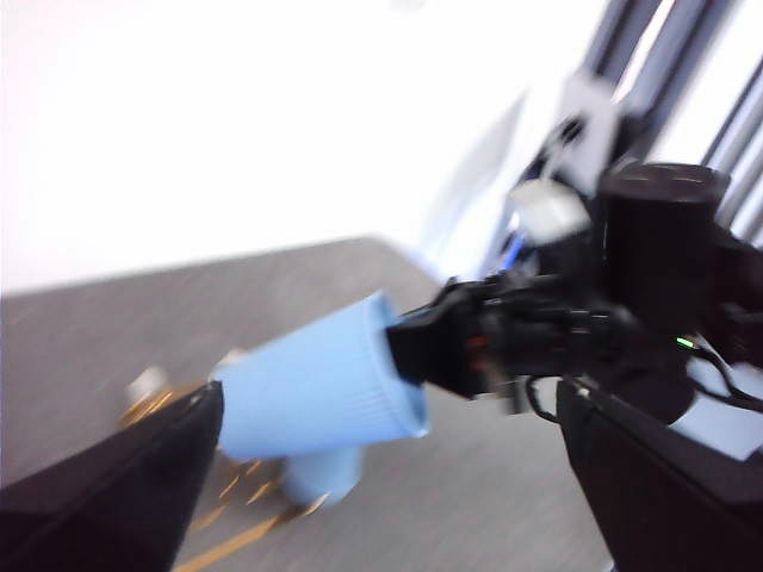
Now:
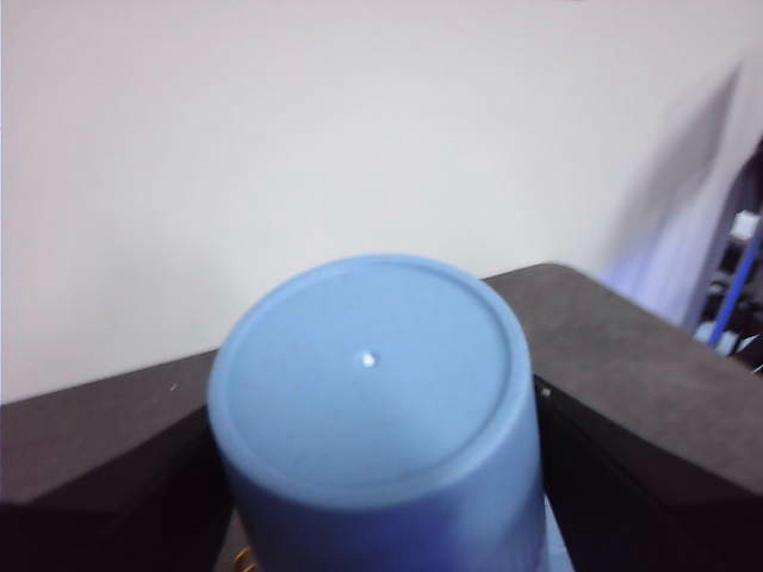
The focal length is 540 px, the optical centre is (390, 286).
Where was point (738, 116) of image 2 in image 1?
[522, 131]
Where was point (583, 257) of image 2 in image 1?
[400, 232]
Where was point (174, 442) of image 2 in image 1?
on the gripper
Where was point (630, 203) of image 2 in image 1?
[438, 190]
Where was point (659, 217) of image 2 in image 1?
[460, 205]
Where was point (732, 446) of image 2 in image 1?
hidden
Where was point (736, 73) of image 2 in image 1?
[523, 97]
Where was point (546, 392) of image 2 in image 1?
on the gripper
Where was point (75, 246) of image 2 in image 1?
out of view
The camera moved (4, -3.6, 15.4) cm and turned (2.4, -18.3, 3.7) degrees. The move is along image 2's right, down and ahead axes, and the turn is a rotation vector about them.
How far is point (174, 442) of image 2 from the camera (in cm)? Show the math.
In image 1: it moves with the camera, so can't triangulate
Estimated depth ≈ 9.8 cm
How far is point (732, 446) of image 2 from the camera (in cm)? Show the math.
In image 1: hidden, so can't triangulate
Estimated depth ≈ 67.8 cm
